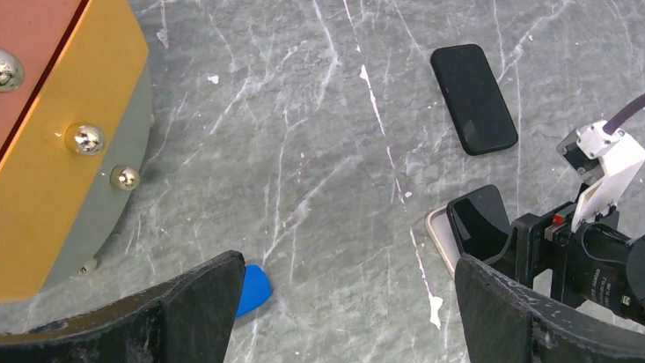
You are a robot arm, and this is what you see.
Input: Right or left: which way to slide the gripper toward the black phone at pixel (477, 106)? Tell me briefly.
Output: To line up with the black phone at pixel (477, 106), the gripper must shift right.
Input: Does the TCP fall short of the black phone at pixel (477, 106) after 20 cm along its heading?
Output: yes
